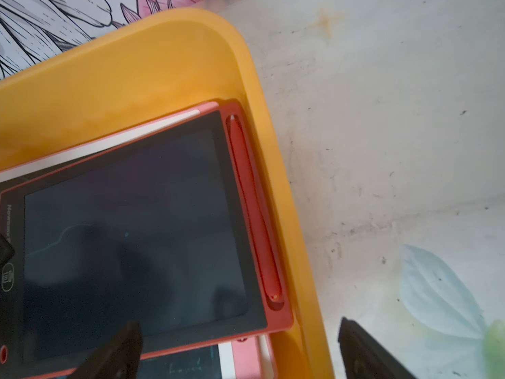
[request] The stylus seen at (238,141) is the destination. Which way should the red tablet seen at (141,235) be pushed: left or right?
[reply] Right.
[request] With the red tablet seen at (141,235) as the reference, is the stylus seen at (238,141) down or up on screen?
[reply] Up.
